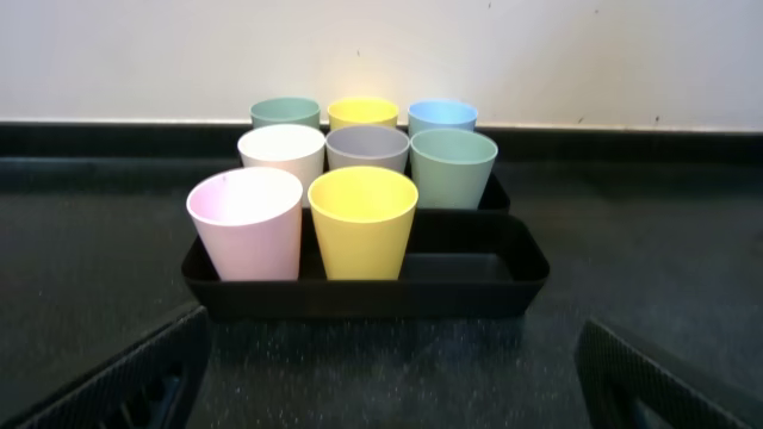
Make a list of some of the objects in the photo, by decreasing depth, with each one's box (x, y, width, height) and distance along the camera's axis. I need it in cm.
blue cup: [408, 99, 70, 38]; 42.8 cm
yellow cup: [328, 98, 70, 32]; 41.9 cm
green cup: [250, 98, 71, 31]; 41.8 cm
gray cup: [327, 125, 83, 48]; 36.3 cm
white cup: [237, 124, 88, 83]; 35.2 cm
black plastic tray: [181, 210, 369, 111]; 33.4 cm
green cup: [411, 129, 87, 80]; 30.6 cm
yellow cup: [309, 166, 109, 114]; 30.1 cm
pink cup: [186, 167, 117, 114]; 28.4 cm

